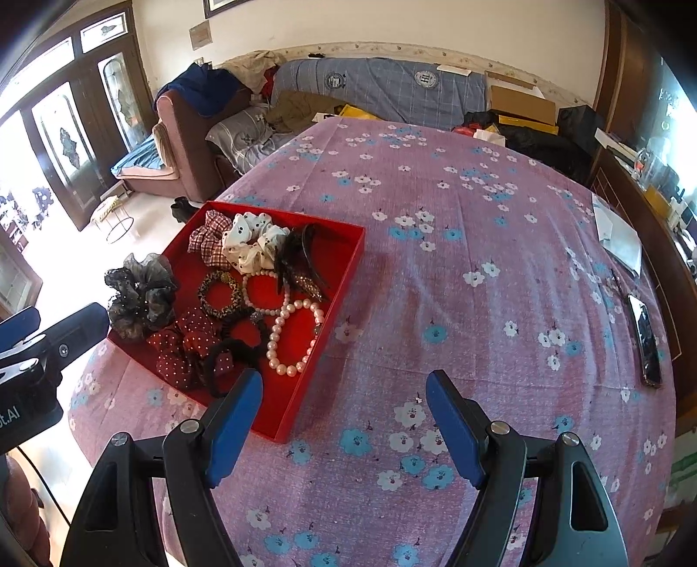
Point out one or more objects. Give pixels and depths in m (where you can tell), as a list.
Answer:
- phone [645,340]
- cluttered sofa [392,87]: 1.192 m

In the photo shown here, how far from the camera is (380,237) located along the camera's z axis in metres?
0.333

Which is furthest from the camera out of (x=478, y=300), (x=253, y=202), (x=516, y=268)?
(x=253, y=202)

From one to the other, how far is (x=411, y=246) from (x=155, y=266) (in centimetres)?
30.7

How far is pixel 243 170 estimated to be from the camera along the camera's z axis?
1.393 m

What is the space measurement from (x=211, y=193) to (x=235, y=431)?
205.7cm

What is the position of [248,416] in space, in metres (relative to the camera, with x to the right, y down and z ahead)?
(-0.038, 0.045, 0.094)

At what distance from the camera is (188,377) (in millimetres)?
199

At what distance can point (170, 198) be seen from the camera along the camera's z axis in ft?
6.102

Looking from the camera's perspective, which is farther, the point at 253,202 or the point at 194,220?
the point at 253,202

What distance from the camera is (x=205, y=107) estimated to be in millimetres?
1179

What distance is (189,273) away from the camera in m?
0.299

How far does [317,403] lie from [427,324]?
13.3 cm

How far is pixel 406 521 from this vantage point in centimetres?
15.9

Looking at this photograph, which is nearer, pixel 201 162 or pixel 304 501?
pixel 304 501

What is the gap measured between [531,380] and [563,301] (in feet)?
0.450

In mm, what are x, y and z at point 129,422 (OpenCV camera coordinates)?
(-233, 131, 197)

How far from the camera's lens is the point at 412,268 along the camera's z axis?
305 millimetres
